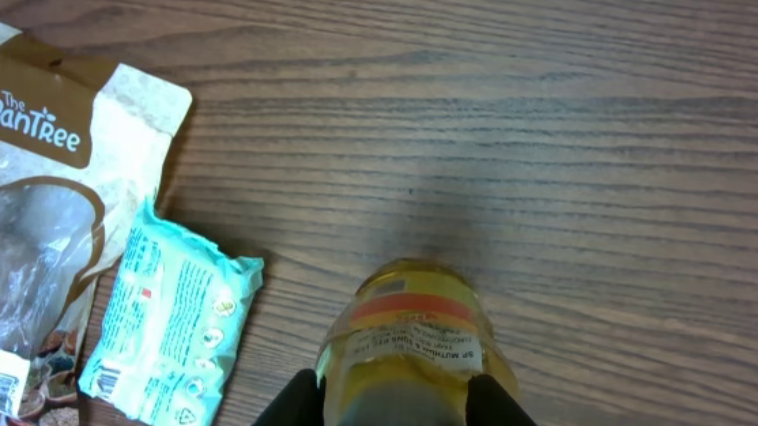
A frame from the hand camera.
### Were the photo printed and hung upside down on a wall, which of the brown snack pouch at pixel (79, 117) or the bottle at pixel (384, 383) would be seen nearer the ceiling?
the bottle

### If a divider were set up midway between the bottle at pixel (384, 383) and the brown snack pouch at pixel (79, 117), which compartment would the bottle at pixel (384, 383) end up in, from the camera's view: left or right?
right

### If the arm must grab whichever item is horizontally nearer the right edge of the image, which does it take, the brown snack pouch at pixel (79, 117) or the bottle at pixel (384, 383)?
the bottle

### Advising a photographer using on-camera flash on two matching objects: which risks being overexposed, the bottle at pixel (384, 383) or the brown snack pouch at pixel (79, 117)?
the bottle

